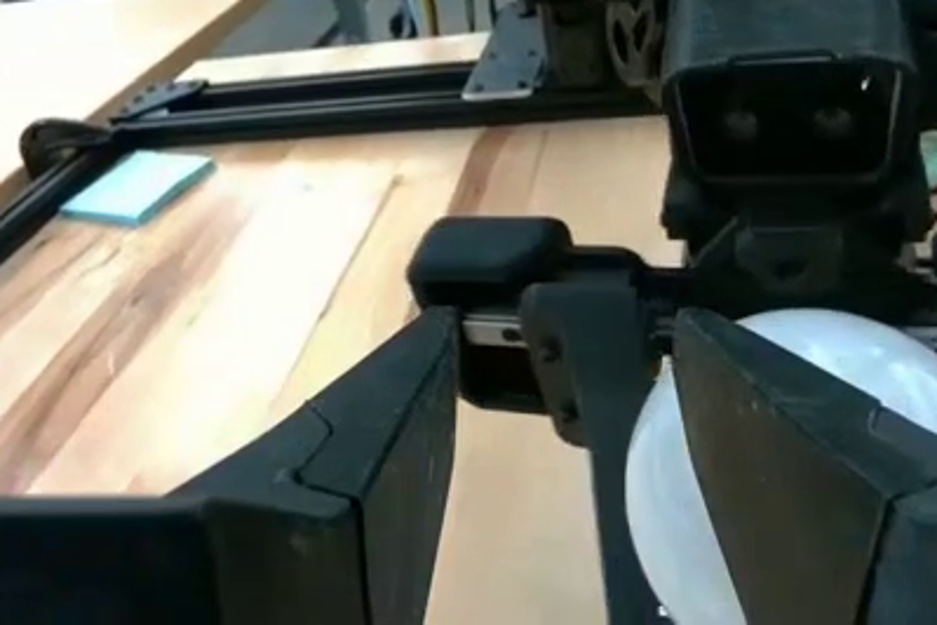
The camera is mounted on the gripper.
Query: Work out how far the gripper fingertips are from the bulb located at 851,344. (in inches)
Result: 1.9 inches.
